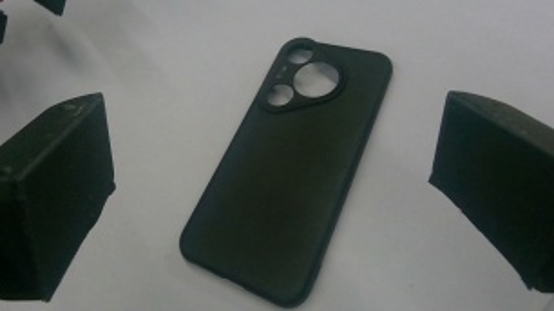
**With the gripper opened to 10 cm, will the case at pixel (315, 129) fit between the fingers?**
yes

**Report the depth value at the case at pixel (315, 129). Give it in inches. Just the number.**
9.2

